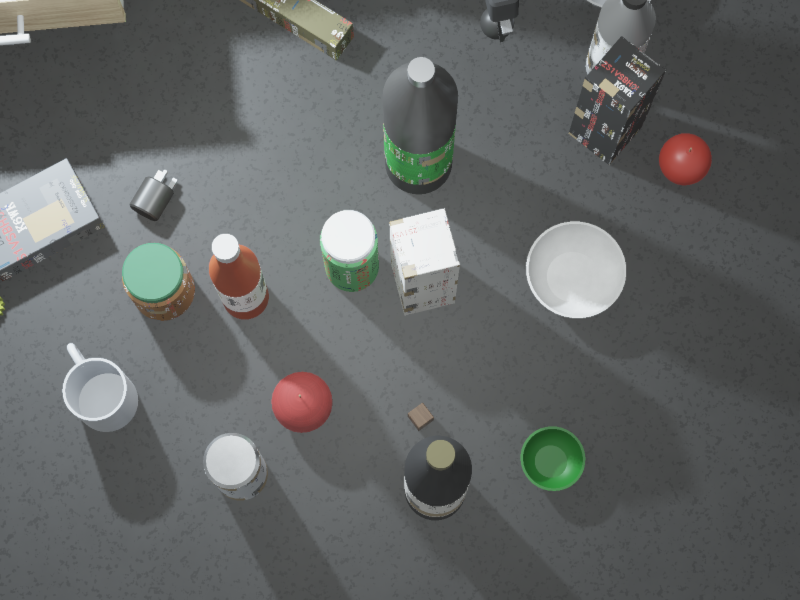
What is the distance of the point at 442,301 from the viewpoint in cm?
193.4

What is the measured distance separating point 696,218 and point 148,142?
722 mm

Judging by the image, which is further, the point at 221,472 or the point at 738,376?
the point at 738,376

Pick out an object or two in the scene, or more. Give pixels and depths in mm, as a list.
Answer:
- bottle [238, 278]: 1801 mm
- block [420, 416]: 1901 mm

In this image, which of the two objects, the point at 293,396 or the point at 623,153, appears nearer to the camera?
the point at 293,396

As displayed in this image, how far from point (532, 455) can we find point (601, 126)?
0.419 m

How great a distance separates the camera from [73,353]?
1.870m

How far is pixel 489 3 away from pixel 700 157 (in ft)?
1.189

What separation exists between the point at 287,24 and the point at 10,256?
47.2 centimetres

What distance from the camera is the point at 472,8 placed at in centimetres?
206.0

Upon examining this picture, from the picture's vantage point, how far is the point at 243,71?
2.039m

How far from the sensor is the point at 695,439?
6.289ft

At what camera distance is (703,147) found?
1952mm

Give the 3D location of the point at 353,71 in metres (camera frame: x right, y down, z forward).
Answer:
(-0.062, -0.304, 2.039)

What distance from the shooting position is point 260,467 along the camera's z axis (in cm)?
180.9

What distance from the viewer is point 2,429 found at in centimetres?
192.2

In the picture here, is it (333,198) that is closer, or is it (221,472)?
(221,472)

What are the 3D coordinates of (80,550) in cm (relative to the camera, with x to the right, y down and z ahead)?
(-39.3, 30.8, 188.5)
